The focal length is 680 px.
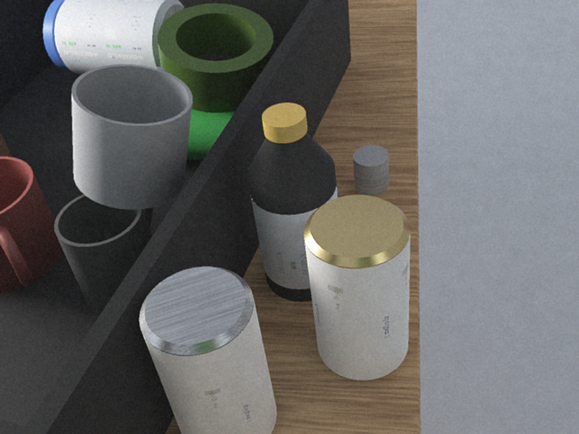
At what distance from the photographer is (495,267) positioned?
1670 millimetres

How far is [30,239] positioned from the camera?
0.57 meters

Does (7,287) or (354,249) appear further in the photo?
(7,287)

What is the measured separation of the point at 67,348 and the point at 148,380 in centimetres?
12.7

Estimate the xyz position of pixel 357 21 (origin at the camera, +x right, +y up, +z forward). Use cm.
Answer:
(8.9, 25.8, 89.6)

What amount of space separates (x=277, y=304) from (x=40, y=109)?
1.425 feet

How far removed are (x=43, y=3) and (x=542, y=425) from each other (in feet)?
3.82

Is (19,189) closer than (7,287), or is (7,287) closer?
(7,287)

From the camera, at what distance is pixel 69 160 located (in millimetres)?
720

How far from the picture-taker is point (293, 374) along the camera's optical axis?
491mm

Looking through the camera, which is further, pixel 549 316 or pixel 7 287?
pixel 549 316

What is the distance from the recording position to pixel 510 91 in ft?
7.35

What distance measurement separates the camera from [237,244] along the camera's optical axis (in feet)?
1.79

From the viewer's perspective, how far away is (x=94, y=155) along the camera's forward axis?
0.49m

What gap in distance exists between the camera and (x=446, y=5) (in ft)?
9.04

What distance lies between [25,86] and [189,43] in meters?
0.28

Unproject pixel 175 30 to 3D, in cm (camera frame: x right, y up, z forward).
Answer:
(-10.9, 17.8, 65.2)
